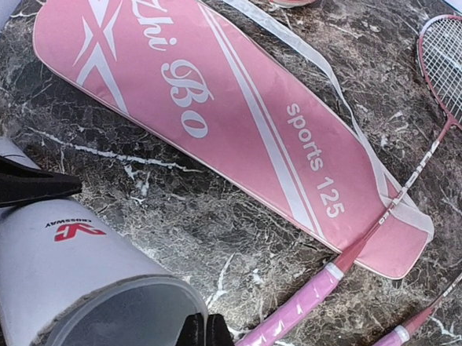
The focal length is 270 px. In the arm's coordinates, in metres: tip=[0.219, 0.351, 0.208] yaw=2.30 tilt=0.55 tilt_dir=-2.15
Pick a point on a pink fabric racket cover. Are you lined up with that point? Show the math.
Pink fabric racket cover: at (167, 63)
Going straight down, the gripper lands at: (233, 251)
Gap right in the image: about -0.074 m
Gap up in the image: about 0.223 m
Image right, in the arm's axes = (cos(yaw), sin(yaw)) = (cos(2.30), sin(2.30)) = (-0.666, 0.746)
Image up, in the arm's axes = (-sin(yaw), cos(yaw)) = (-0.746, -0.666)
Move = gap right * image right + gap up * image up = -0.074 * (-0.666, 0.746) + 0.223 * (-0.746, -0.666) = (-0.117, -0.204) m
Goal = tip + move = (0.219, 0.351) + (-0.117, -0.204) = (0.102, 0.147) m
Length of the move = sqrt((-0.117)^2 + (-0.204)^2) = 0.235 m
Lined up (within 0.02 m)? 0.235 >= 0.02, so no
